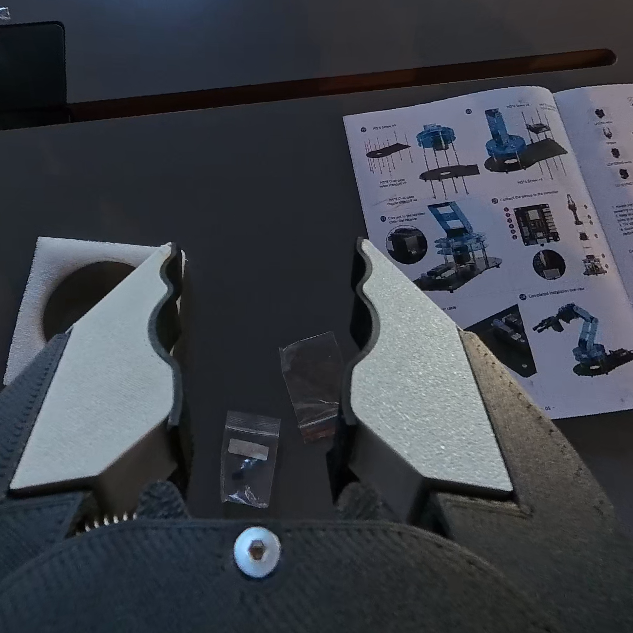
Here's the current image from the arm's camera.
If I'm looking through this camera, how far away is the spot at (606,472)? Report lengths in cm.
33.8 cm
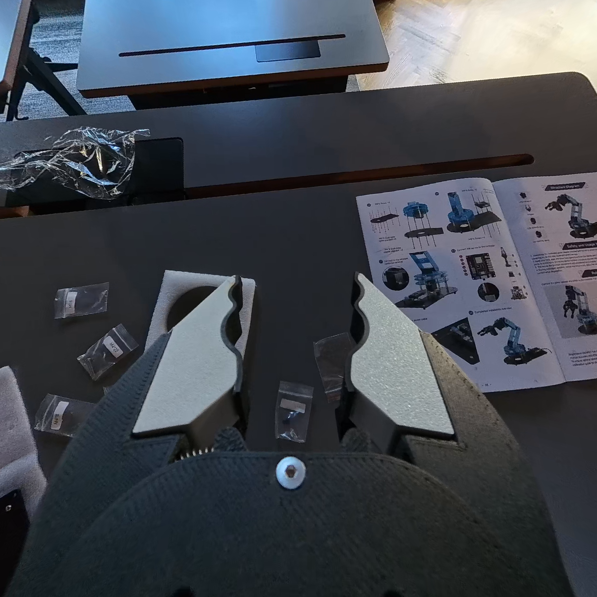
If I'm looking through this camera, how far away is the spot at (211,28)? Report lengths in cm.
103.4 cm
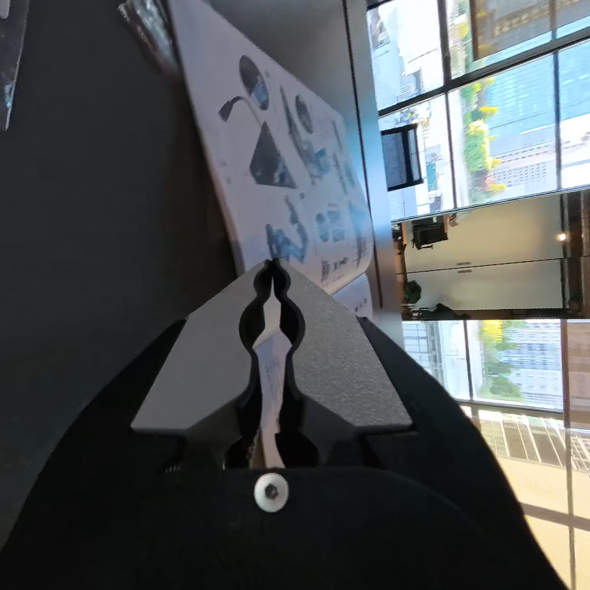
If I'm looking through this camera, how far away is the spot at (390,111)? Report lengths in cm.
316.6 cm
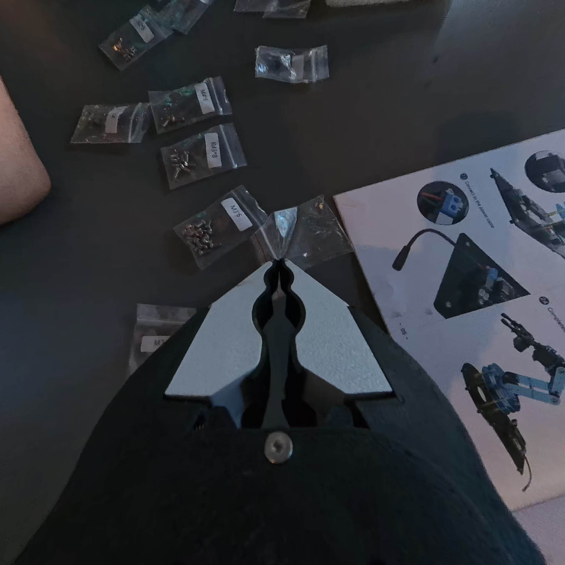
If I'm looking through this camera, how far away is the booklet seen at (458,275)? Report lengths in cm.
15.4 cm
